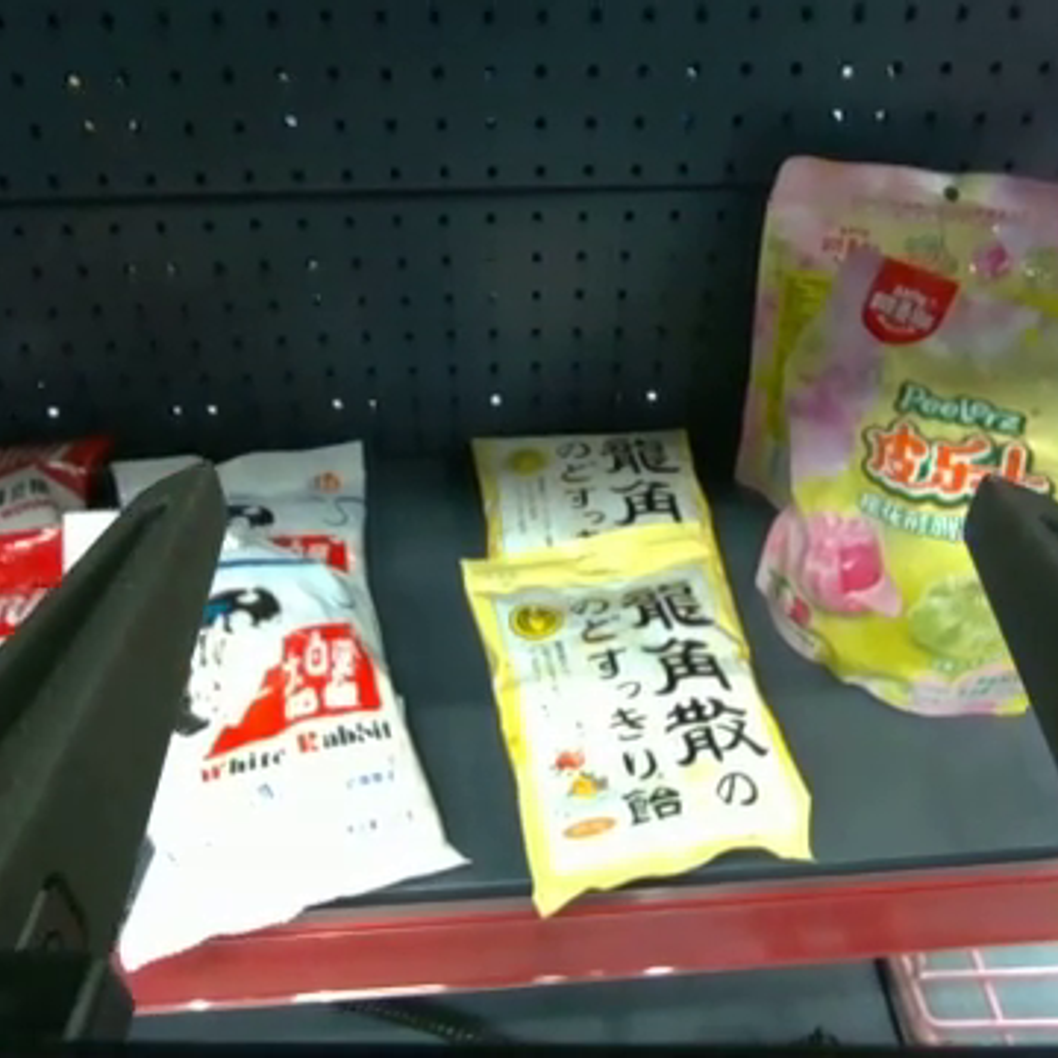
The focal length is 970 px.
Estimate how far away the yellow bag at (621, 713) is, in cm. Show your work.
True span ≈ 10.2 cm
Edges: (505, 739), (752, 685)
Span in pixels = √((752 - 505)² + (739 - 685)²) = 253 px
Depth = focal length × true span / span in pixels = 970 × 10.2 / 253 = 39.1 cm
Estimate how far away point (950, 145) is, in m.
0.415
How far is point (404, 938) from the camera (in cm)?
34.5
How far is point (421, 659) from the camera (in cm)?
42.1
